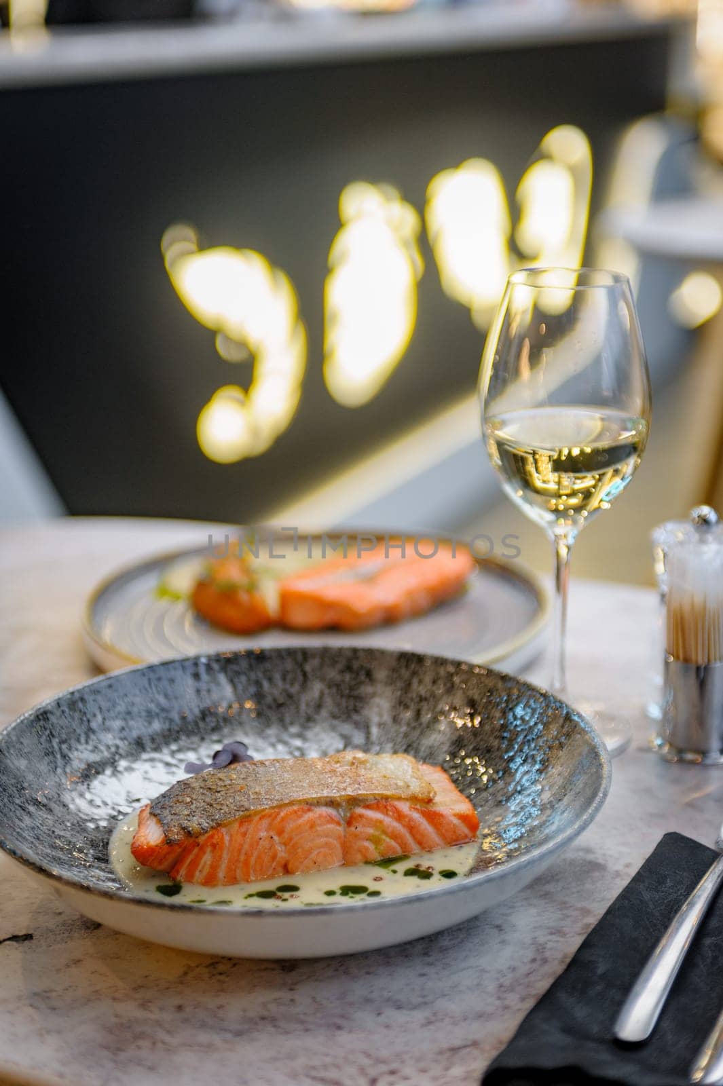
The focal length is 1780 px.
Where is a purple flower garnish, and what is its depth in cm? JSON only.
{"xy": [222, 758], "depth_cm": 75.8}
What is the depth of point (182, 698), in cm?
83.1
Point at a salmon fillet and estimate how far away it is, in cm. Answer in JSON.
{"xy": [303, 825], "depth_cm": 70.1}
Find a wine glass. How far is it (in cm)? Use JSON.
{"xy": [565, 414], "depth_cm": 83.7}
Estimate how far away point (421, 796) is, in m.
0.712
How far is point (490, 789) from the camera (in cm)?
76.3
